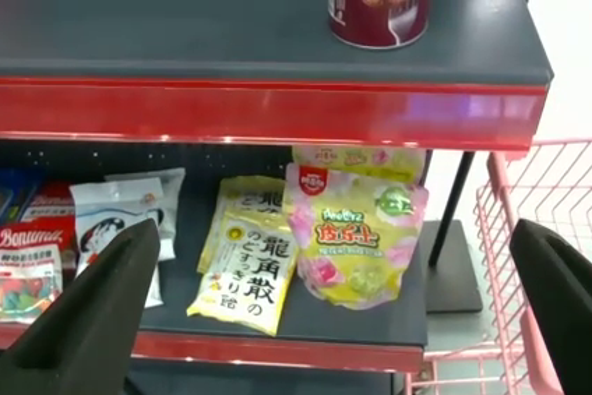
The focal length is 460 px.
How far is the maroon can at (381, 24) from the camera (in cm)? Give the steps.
True size ≈ 6.0 cm
Edges: (330, 24), (426, 24)
Size in pixels = 426 − 330 = 96 px
Depth = focal length × true size ÷ size in pixels = 460 × 6.0 ÷ 96 = 28.8 cm
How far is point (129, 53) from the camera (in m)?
0.299
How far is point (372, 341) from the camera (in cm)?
62.1
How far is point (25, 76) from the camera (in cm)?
29.8
